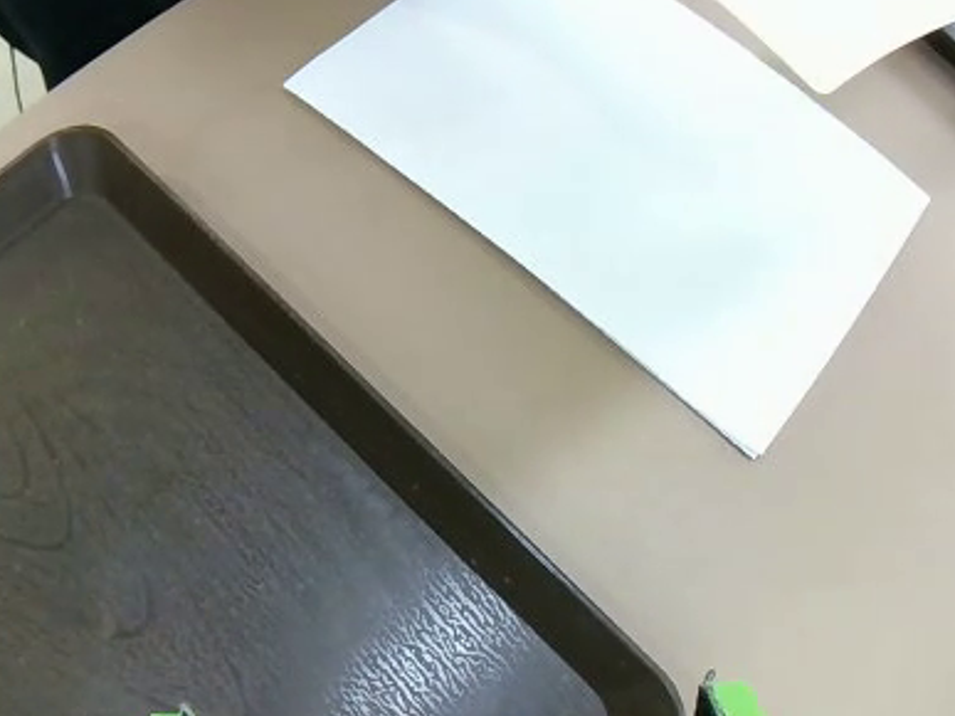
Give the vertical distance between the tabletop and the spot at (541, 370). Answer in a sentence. It's 0.0 centimeters up.
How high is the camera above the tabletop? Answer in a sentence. It's 36.1 centimeters up.
